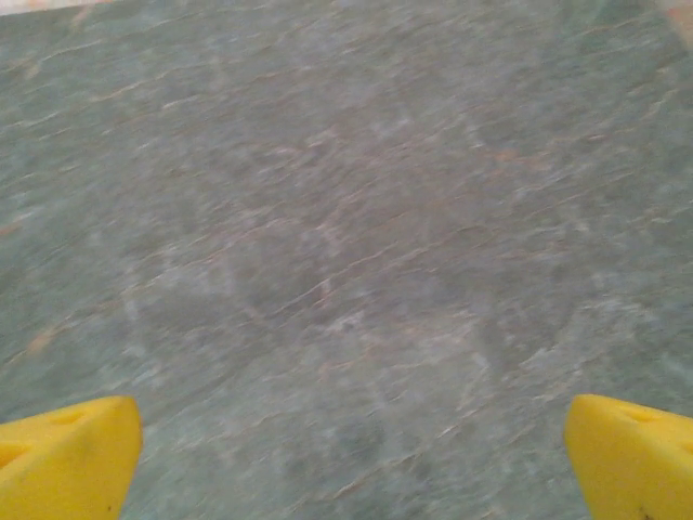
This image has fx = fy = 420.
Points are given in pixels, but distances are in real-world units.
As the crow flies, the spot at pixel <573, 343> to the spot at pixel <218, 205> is 10.6 in.
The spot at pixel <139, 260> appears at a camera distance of 12.0 in.
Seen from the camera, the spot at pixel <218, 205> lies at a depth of 12.7 in.
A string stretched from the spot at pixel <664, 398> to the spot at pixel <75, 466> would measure 12.3 in.
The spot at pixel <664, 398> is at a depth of 10.3 in.
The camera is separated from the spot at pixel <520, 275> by 11.6 in.
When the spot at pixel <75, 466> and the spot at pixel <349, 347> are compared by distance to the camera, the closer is the spot at pixel <75, 466>.
